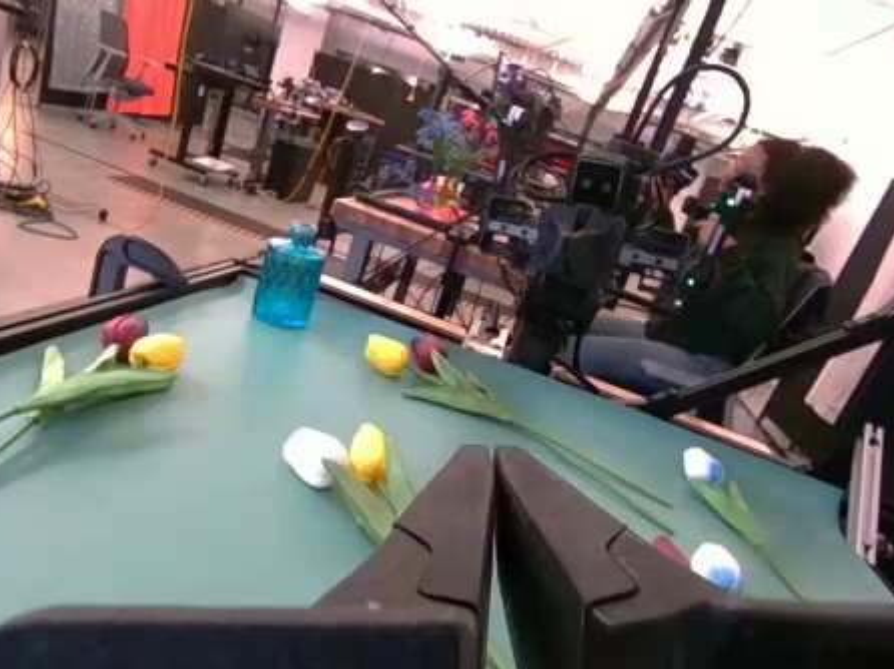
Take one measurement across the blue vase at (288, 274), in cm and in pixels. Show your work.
Real size ≈ 5.8 cm
Edges: (264, 268), (318, 282)
Size in pixels = √((318 - 264)² + (282 - 268)²) = 56 px
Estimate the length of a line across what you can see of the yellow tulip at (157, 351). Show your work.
Real size ≈ 3.7 cm
Edges: (131, 351), (183, 351)
Size in pixels = 183 - 131 = 52 px
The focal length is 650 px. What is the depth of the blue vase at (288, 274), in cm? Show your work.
Depth = focal length · real size / size in pixels = 650 · 5.8 / 56 = 67.3 cm
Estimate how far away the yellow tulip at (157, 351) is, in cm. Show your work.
Depth = focal length · real size / size in pixels = 650 · 3.7 / 52 = 46.2 cm
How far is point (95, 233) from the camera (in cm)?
356.9
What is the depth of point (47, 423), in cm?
39.9
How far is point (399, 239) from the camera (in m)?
1.783
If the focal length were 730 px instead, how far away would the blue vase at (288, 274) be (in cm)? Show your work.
Depth = focal length · real size / size in pixels = 730 · 5.8 / 56 = 75.6 cm
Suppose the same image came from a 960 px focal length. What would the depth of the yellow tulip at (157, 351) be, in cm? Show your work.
Depth = focal length · real size / size in pixels = 960 · 3.7 / 52 = 68.3 cm
